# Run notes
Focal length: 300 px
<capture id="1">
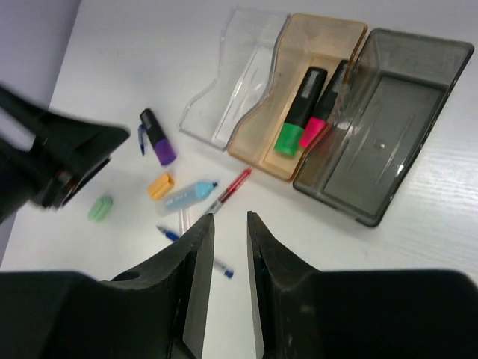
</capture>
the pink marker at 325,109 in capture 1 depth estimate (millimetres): 311
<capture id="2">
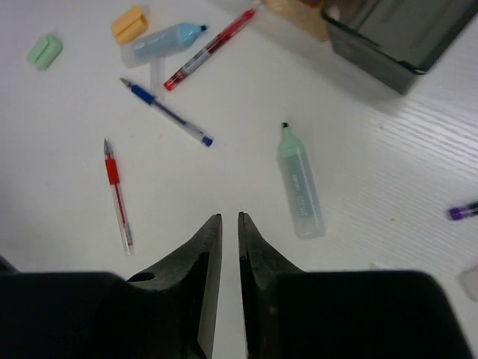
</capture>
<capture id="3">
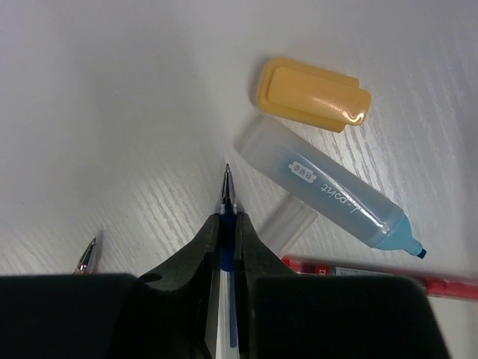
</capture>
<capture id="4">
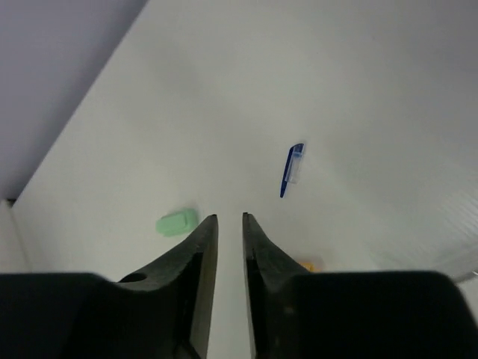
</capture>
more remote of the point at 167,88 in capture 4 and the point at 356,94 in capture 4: point at 167,88 in capture 4
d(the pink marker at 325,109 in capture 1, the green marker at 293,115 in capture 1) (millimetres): 35
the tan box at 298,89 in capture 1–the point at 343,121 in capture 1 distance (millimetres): 68
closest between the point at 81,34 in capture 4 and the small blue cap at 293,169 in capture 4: small blue cap at 293,169 in capture 4
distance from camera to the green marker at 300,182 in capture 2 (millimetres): 251
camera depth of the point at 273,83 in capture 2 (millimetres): 269
